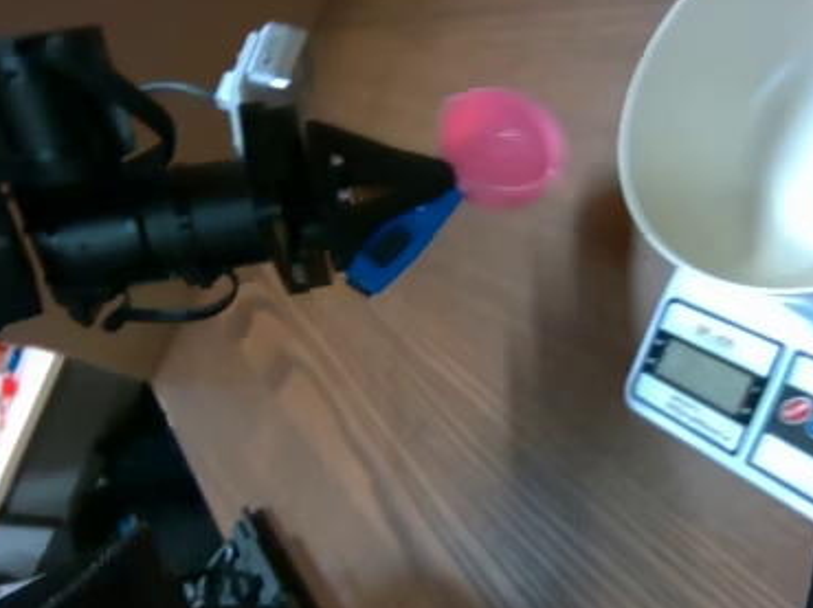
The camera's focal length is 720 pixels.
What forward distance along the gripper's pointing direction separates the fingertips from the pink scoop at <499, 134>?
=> 32.5 centimetres.
